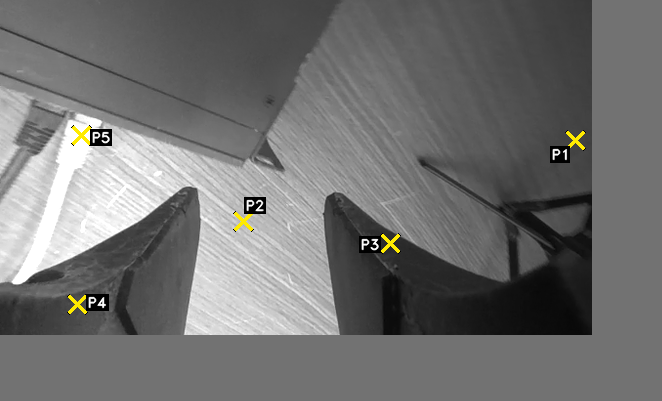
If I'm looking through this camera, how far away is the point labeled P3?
9.4cm
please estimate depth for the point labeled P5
16.8cm
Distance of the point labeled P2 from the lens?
26.5cm
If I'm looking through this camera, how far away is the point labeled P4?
5.4cm
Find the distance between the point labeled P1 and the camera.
33.6cm
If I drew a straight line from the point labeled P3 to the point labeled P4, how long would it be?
6.4cm
